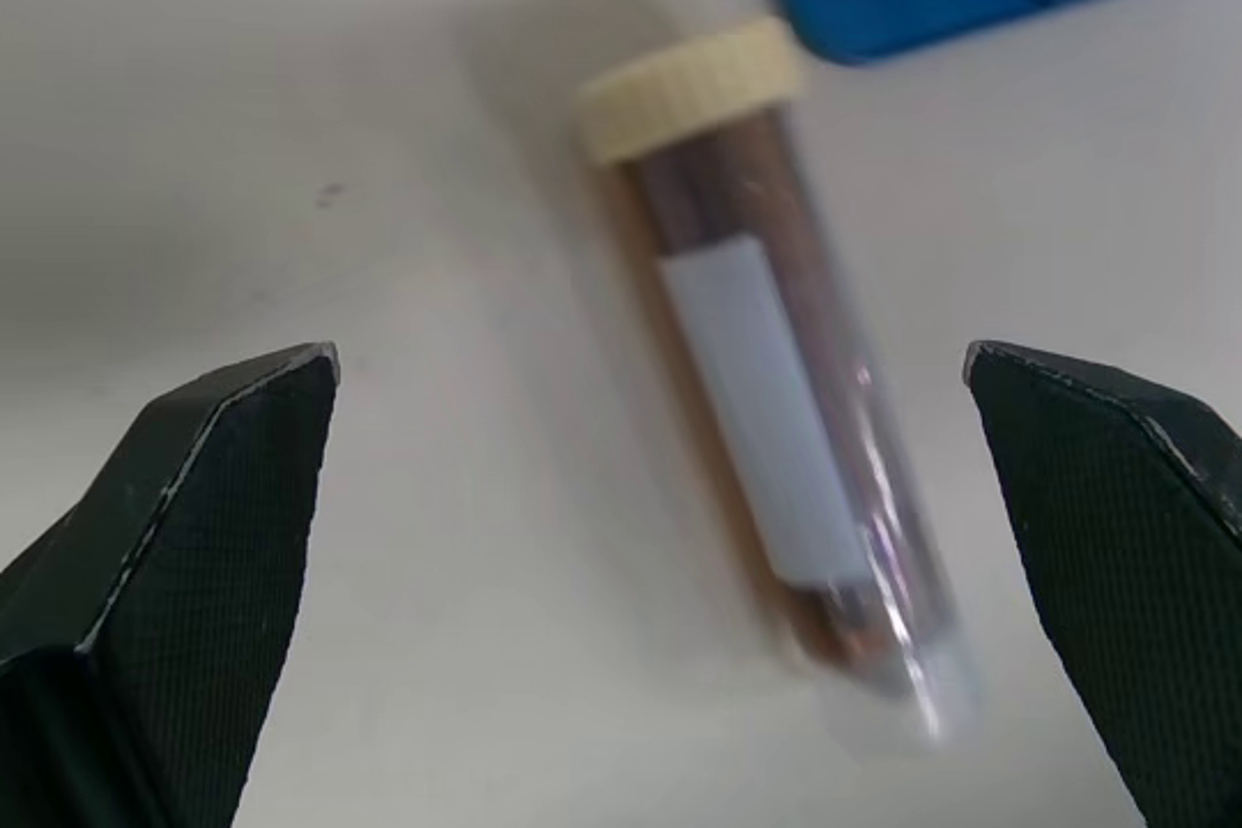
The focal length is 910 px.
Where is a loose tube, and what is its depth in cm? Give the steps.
Position in the image: (767, 410)
Endpoints: (678, 50), (855, 676)
Size in the image = sqrt((855 - 678)**2 + (676 - 50)**2) = 651 px
Physical size ~ 10.3 cm
Distance = focal length * physical size / size in the image = 910 * 10.3 / 651 = 14.4 cm
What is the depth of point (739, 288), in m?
0.137
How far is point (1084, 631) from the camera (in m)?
0.079
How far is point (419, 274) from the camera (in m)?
0.148
